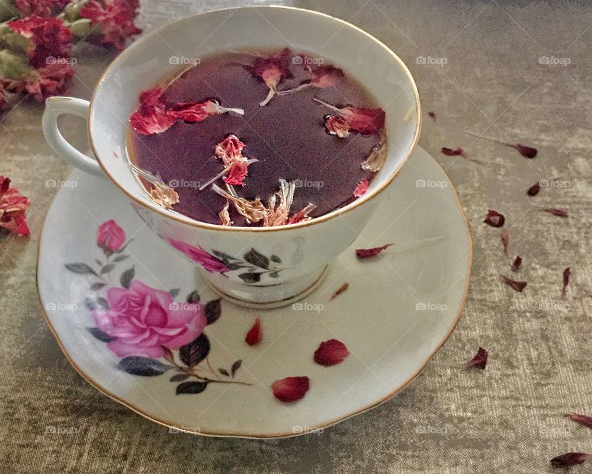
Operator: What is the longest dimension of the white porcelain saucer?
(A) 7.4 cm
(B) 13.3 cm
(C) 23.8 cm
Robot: (B) 13.3 cm
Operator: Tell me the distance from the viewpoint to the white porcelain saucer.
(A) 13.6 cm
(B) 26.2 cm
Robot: (B) 26.2 cm
